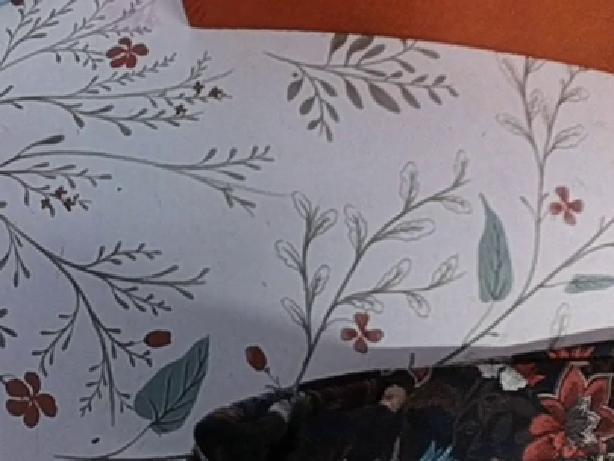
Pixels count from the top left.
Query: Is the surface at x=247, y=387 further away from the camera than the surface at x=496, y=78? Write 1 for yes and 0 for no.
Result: 0
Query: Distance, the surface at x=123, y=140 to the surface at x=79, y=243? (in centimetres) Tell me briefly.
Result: Straight line: 3.8 centimetres.
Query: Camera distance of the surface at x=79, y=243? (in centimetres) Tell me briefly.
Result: About 15.7 centimetres.
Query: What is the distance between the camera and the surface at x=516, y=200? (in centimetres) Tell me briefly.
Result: The surface at x=516, y=200 sits about 16.9 centimetres away.
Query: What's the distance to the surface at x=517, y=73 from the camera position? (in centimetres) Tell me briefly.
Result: Approximately 18.1 centimetres.
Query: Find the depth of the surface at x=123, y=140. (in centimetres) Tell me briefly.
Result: 16.6 centimetres or so.
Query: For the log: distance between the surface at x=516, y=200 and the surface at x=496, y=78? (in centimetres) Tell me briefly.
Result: Straight line: 4.7 centimetres.
